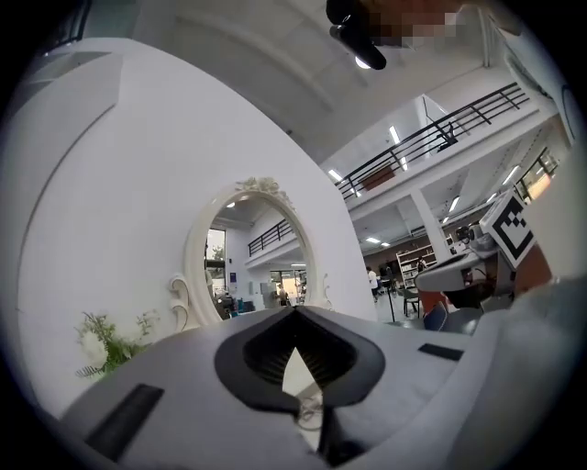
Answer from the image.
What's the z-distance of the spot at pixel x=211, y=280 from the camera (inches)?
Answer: 13.8 inches
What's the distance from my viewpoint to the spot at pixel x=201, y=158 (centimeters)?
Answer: 45.6 centimeters
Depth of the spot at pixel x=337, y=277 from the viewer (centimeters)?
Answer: 74.7 centimeters
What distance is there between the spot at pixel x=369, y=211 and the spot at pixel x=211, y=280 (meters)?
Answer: 3.644 meters
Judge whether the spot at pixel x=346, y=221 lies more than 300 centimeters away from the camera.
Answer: no
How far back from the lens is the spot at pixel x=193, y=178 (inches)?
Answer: 16.2 inches
